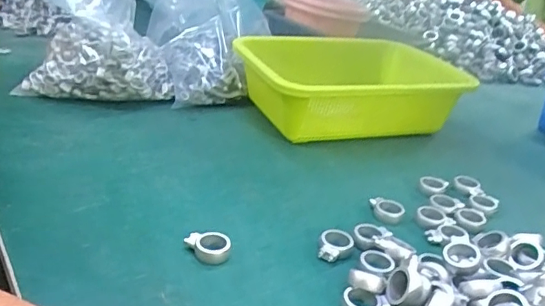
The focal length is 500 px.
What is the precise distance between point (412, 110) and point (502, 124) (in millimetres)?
205

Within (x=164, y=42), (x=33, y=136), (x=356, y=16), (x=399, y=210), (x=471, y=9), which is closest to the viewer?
(x=399, y=210)

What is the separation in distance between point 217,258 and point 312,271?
0.226 ft

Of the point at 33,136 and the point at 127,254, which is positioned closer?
the point at 127,254

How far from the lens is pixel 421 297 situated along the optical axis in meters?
0.319

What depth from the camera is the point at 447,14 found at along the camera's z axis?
0.965 m

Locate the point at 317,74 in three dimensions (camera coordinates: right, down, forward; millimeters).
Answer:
(62, -109, 700)

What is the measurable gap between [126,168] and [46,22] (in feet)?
1.627

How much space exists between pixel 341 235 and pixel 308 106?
17.6 cm

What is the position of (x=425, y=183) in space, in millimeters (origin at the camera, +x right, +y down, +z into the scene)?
(149, 30, 492)

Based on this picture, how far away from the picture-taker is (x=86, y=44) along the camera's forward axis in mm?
577

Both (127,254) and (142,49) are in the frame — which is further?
(142,49)

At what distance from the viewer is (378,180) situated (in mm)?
501

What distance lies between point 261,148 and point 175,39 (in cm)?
24.5

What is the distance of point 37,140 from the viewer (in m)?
0.497

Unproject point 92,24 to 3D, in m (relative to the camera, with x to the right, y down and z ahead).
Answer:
(-0.211, -0.150, 0.591)

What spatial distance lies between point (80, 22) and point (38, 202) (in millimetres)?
272

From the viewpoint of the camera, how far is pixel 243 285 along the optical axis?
34.2cm

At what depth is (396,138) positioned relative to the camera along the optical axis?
2.009ft

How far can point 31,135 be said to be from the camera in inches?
19.83

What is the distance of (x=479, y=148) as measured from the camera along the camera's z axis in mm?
604

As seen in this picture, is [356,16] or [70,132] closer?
[70,132]

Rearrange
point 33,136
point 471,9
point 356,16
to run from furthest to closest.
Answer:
point 471,9 → point 356,16 → point 33,136
